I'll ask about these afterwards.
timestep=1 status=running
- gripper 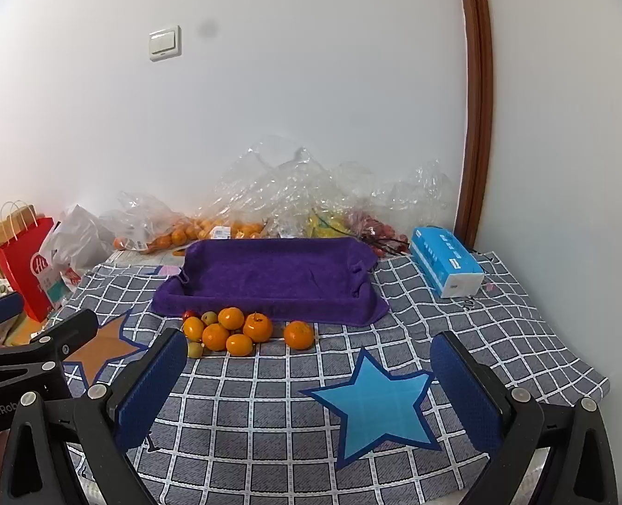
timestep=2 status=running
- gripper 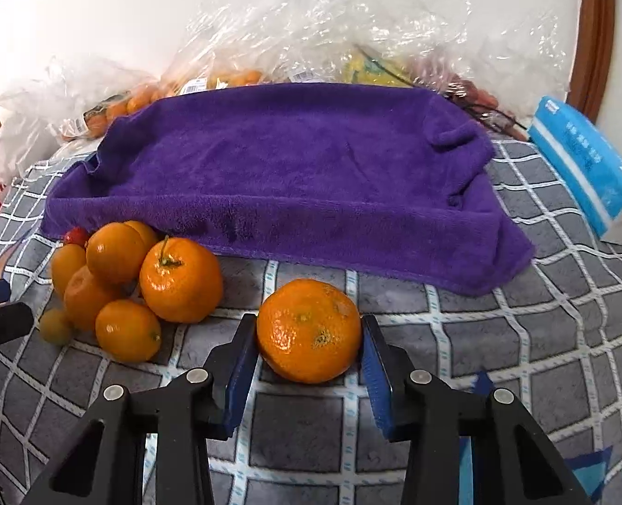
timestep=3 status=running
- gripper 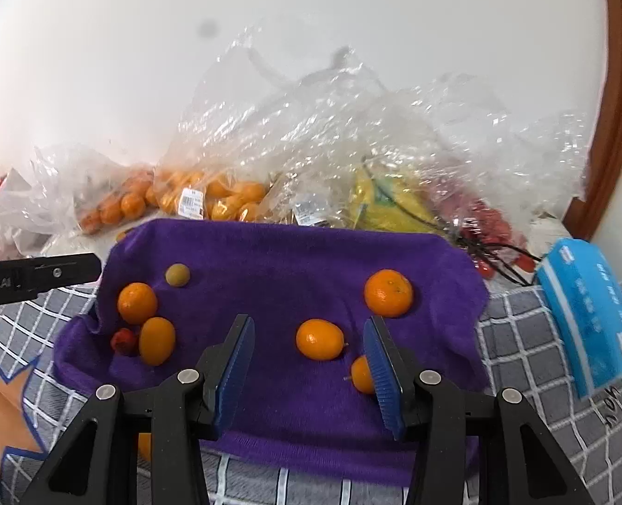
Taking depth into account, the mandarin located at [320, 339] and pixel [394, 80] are 12.6 inches apart.
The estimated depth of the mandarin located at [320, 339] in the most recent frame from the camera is 8.0 inches.
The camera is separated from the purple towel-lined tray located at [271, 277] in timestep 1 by 21.0 inches.
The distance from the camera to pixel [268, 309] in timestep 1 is 16.8 inches.
